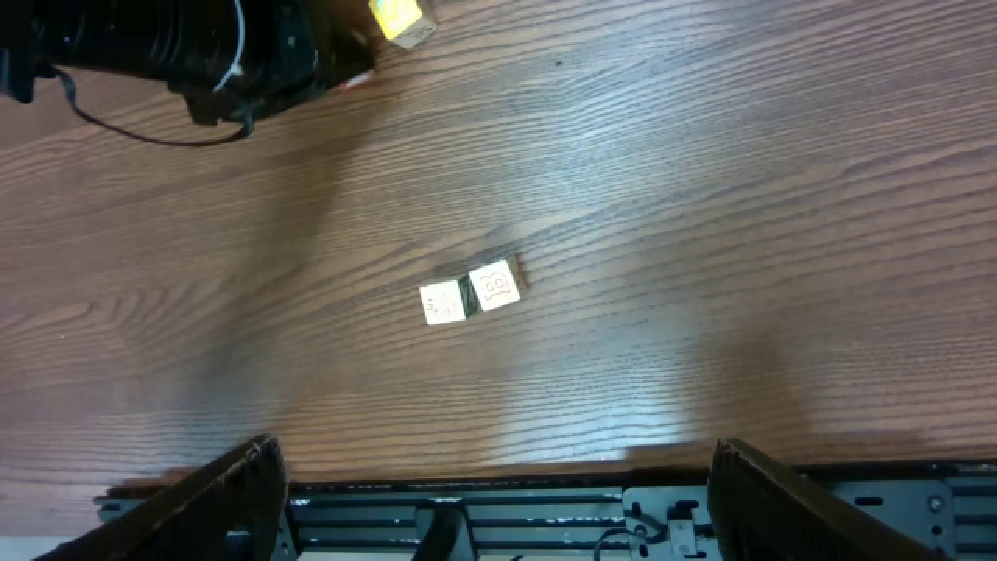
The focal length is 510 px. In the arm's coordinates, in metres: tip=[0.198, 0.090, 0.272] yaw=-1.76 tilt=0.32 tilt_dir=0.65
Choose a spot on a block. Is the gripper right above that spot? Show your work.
Block: pixel (496, 279)
Going straight down, the gripper lands at: (588, 244)
Error right in the image ≈ -0.062 m
Error up in the image ≈ -0.024 m
Image right, in the arm's axes = (cos(yaw), sin(yaw)) = (cos(-1.76), sin(-1.76)) = (-0.188, -0.982)
Image up, in the arm's axes = (-sin(yaw), cos(yaw)) = (0.982, -0.188)
Move = error right · image right + error up · image up = -0.062 · (-0.188, -0.982) + (-0.024) · (0.982, -0.188) = (-0.012, 0.065) m
Target = tip + move = (0.198, 0.090) + (-0.012, 0.065) = (0.186, 0.155) m
Distance to move = √((-0.012)² + 0.065²) = 0.066 m
Lined up (within 0.02 m)? 0.066 ≥ 0.02, so no
